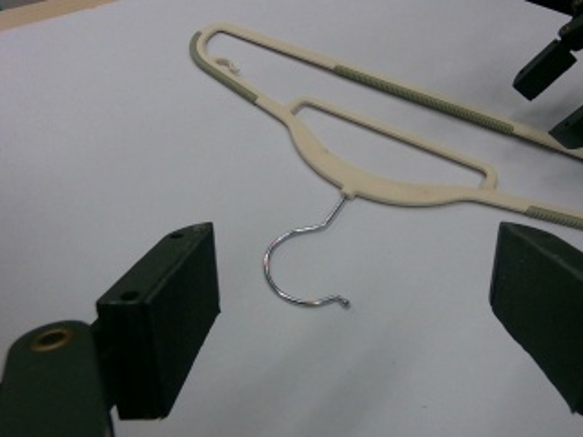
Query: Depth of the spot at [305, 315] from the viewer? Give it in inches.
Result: That's 7.5 inches.
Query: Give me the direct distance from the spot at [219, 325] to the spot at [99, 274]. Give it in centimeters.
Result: 7.0 centimeters or so.
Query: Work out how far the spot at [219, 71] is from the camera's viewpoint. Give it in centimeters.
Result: That's 32.3 centimeters.
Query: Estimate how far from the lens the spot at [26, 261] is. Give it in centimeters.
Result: Its depth is about 21.4 centimeters.
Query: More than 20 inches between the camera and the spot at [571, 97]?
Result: No.
